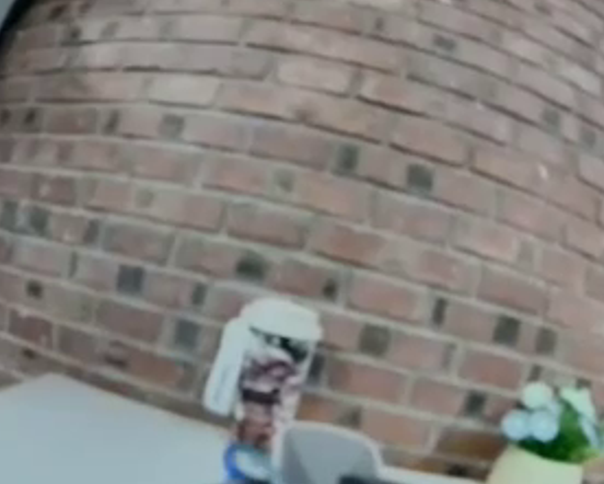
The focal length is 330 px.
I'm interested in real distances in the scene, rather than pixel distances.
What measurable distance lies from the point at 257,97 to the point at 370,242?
261 mm

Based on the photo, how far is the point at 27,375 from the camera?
0.424 metres

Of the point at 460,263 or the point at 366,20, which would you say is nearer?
the point at 460,263

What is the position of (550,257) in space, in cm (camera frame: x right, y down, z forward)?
(37.1, 0.7, 43.2)

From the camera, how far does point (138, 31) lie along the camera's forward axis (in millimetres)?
500

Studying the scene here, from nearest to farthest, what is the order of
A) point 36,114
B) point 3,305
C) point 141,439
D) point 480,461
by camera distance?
point 141,439 < point 480,461 < point 3,305 < point 36,114

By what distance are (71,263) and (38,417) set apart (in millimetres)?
240

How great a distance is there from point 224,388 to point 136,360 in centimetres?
18.7

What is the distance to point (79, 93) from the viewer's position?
1.600 feet

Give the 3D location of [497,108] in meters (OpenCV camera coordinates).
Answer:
(0.293, -0.215, 0.465)

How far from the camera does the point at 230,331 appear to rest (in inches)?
13.32

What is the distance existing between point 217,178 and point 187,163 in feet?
0.171

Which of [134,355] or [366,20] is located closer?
[134,355]

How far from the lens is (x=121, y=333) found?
0.430 metres

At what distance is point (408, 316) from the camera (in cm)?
42.4

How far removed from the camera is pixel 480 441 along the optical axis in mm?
396

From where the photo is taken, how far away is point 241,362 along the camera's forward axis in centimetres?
32.8

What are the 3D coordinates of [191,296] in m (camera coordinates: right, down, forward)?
(-0.152, 0.072, 0.435)

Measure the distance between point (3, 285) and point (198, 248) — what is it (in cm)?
36.7

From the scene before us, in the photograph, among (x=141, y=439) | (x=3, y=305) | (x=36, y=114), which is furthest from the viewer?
(x=36, y=114)

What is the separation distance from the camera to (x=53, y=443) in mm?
245

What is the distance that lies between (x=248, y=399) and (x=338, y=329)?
0.517ft

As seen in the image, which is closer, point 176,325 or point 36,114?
point 176,325
